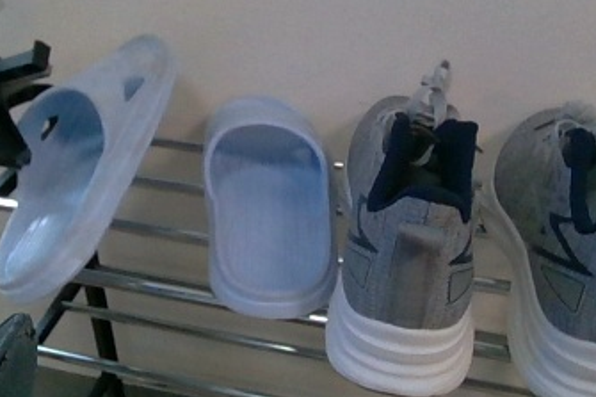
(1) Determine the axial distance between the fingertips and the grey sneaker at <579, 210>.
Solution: 8.9 inches
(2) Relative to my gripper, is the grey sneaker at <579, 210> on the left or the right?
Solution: right
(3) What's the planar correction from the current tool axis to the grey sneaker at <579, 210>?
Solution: right: 5.8 inches; down: 4.8 inches
